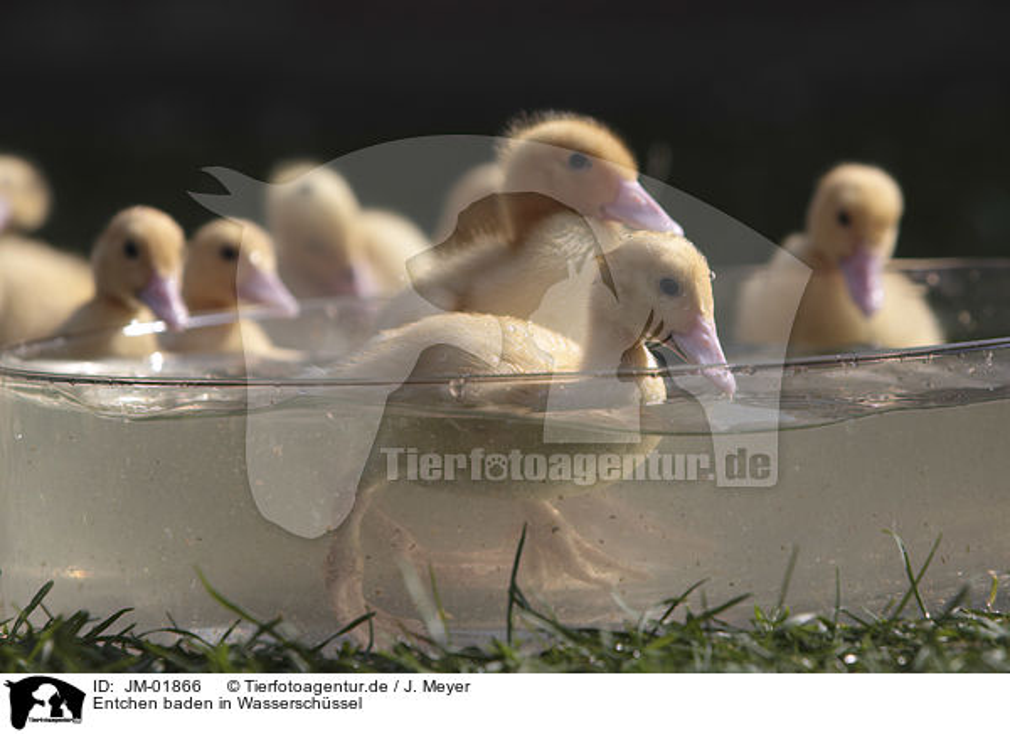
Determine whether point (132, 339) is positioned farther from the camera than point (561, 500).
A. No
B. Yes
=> B. Yes
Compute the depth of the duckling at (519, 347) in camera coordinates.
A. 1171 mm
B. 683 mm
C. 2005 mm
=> B. 683 mm
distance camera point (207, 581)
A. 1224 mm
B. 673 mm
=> B. 673 mm
